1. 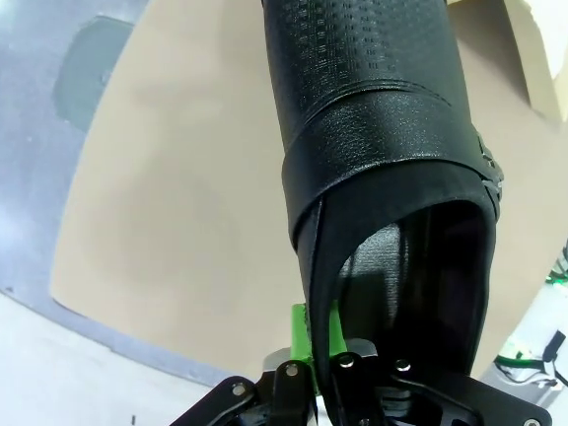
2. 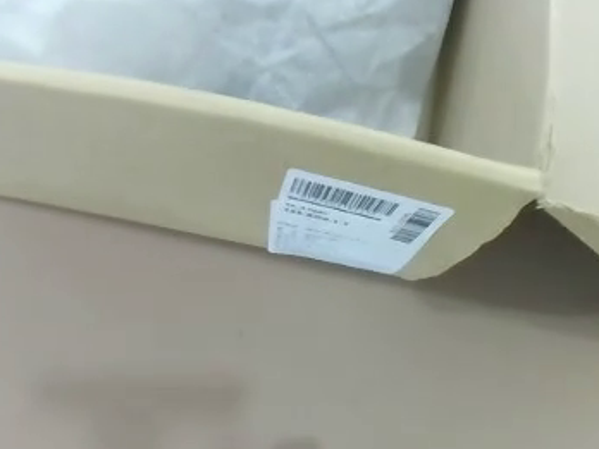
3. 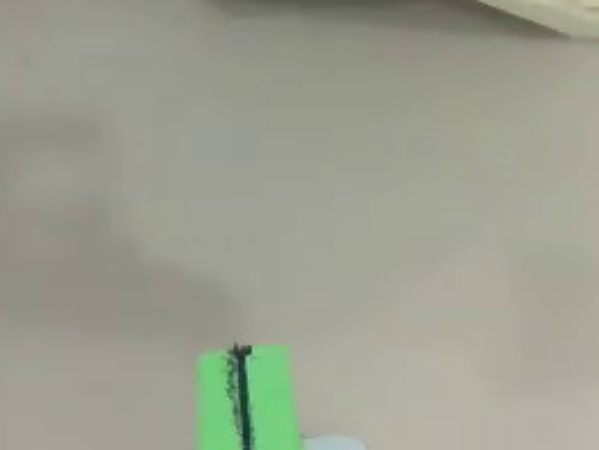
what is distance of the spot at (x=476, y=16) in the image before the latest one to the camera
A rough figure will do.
26 centimetres
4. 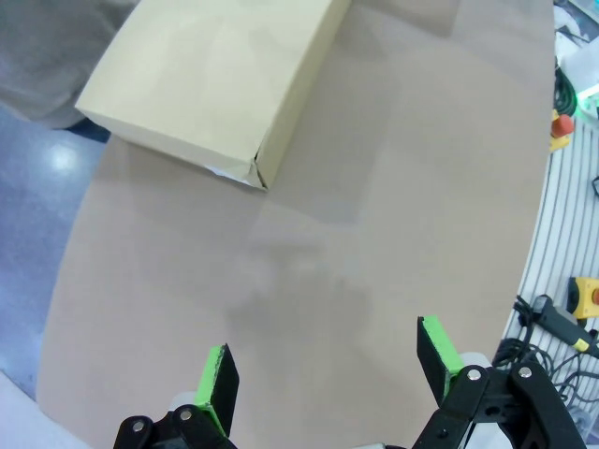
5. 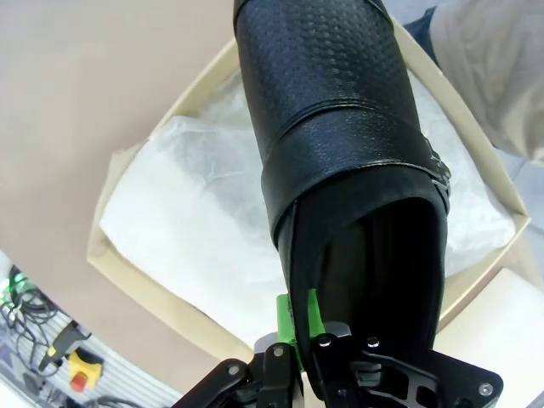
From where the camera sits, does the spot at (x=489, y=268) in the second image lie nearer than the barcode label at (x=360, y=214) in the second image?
no
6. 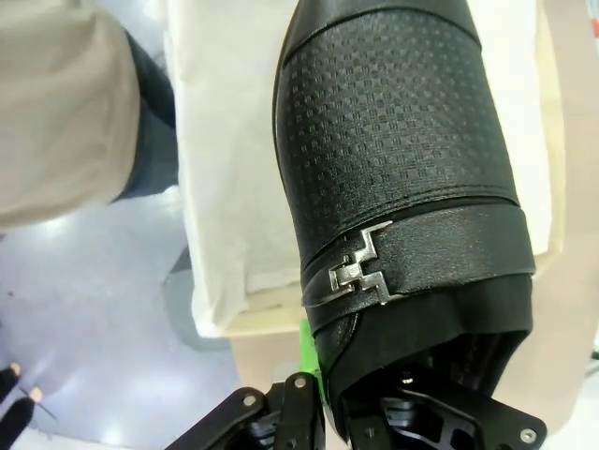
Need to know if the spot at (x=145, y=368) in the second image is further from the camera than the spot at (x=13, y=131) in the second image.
yes
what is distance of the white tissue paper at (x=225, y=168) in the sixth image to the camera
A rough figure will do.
29 centimetres
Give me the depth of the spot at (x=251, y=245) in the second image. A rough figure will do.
25 centimetres
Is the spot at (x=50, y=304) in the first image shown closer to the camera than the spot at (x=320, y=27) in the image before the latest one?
no
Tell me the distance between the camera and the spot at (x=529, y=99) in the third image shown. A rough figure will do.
37 centimetres
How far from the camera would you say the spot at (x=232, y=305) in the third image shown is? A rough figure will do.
34 centimetres
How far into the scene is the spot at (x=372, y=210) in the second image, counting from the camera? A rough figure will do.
19 centimetres
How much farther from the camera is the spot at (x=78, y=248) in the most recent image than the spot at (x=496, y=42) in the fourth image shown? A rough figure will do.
89 centimetres
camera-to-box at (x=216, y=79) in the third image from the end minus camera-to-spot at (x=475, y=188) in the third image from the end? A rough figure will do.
-11 centimetres
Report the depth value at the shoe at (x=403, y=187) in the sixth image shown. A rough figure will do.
9 centimetres
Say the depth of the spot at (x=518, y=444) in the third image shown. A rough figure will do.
39 centimetres
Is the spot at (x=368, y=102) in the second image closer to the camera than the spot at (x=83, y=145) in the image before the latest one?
yes
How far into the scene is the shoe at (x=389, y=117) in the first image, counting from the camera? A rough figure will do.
9 centimetres
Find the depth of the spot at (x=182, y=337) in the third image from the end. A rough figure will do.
39 centimetres
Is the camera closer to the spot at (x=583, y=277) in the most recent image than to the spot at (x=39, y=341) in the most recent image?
yes
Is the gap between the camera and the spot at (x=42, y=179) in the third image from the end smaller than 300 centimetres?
yes
